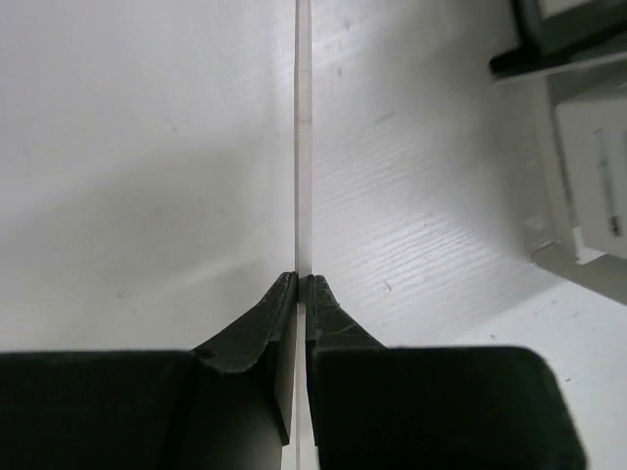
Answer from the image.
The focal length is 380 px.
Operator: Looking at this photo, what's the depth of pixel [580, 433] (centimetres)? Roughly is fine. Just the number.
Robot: 27
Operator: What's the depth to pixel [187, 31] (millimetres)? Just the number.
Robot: 158
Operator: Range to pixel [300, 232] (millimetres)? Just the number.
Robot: 191
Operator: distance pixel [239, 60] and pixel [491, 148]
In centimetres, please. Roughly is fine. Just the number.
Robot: 13
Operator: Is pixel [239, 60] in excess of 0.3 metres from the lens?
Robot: No
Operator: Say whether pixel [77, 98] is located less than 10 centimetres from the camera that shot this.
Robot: No
